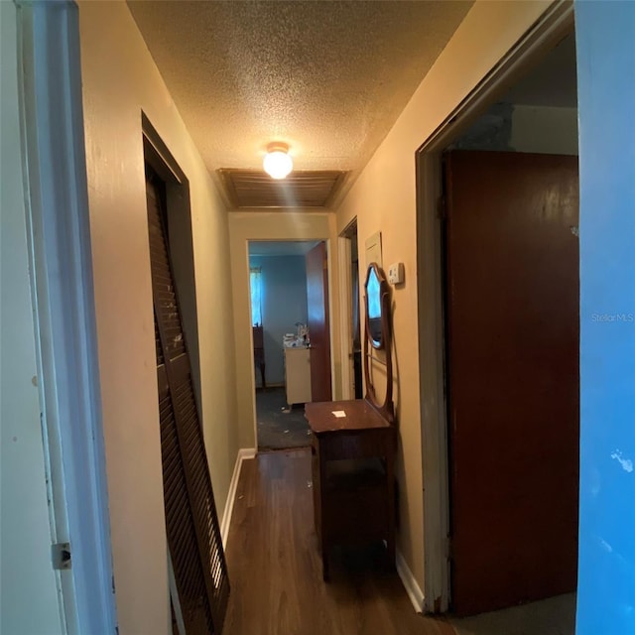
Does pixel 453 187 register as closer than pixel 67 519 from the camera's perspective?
No

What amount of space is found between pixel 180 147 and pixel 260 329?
4.27 meters

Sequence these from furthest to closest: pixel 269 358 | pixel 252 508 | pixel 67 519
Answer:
1. pixel 269 358
2. pixel 252 508
3. pixel 67 519

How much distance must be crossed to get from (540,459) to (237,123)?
2078mm

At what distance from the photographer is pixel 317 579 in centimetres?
174

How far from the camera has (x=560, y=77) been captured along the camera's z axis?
1.38 metres

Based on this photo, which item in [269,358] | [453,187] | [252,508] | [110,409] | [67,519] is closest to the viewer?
[67,519]

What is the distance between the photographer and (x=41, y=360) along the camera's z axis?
1.96 feet

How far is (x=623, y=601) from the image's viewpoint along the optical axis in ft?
1.78

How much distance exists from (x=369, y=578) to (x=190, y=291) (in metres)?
1.74

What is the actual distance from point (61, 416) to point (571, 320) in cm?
182

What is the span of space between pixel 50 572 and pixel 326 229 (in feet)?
9.57

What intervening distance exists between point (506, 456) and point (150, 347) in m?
1.52

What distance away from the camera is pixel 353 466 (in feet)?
6.56

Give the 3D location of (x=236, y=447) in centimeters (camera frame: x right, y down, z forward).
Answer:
(-72, 116, 299)

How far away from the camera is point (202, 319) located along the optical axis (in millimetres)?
1812

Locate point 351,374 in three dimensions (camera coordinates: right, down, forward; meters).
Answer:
(0.30, 0.51, 2.98)

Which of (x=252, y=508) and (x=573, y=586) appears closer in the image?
(x=573, y=586)

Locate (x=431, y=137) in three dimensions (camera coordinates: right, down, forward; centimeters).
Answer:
(44, -70, 131)

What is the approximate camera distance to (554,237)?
1456mm

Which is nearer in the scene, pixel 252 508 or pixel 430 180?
pixel 430 180

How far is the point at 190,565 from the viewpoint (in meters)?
1.25

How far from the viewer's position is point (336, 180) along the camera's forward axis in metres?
2.45
